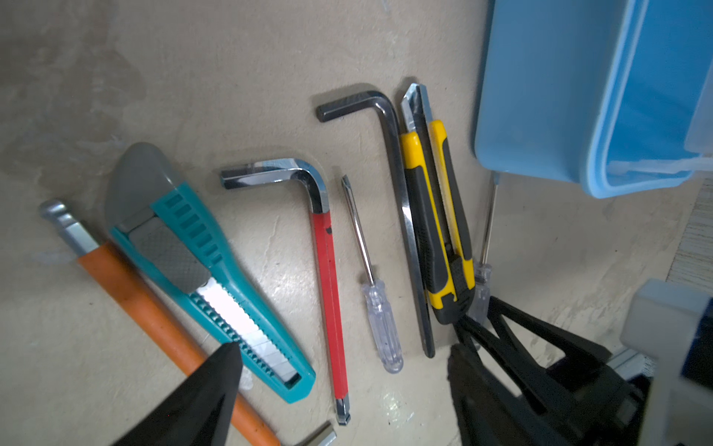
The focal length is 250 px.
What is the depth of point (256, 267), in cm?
13.8
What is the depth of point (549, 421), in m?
0.140
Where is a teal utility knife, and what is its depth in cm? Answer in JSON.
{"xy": [162, 225], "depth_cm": 10.4}
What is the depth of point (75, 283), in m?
0.108
